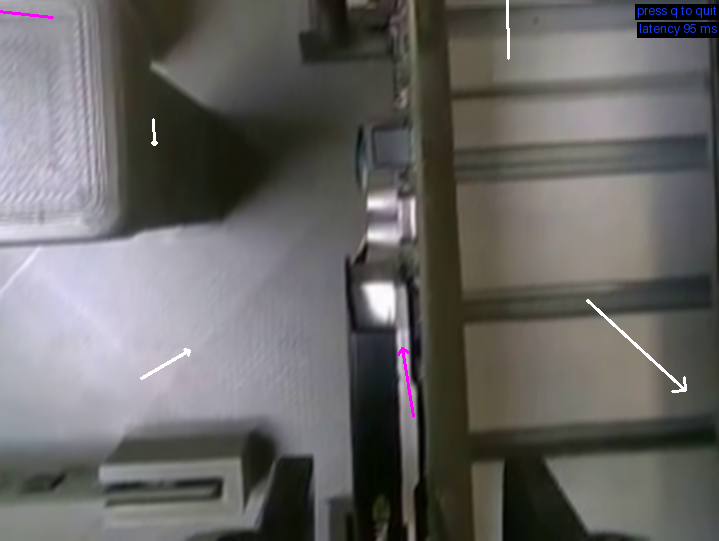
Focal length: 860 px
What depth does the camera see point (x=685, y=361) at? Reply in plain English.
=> Relative to the camera, point (x=685, y=361) sits at a depth of 242 mm.
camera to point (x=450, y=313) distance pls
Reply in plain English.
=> The depth of point (x=450, y=313) is 230 mm.
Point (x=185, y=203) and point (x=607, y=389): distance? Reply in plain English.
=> Point (x=607, y=389) lies at a distance from point (x=185, y=203) of about 130 mm.
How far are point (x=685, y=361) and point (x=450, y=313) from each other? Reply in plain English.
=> A straight line from point (x=685, y=361) to point (x=450, y=313) would be 70 mm long.
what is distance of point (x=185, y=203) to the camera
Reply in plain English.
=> The distance from the camera to point (x=185, y=203) comes out to 186 mm.
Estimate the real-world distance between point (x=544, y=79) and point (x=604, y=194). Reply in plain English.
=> The vector from point (x=544, y=79) to point (x=604, y=194) has a length of 36 mm.
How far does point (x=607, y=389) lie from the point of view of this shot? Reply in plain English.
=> Point (x=607, y=389) has a depth from the camera of 243 mm.
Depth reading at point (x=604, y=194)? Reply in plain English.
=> The distance from the camera to point (x=604, y=194) comes out to 238 mm.
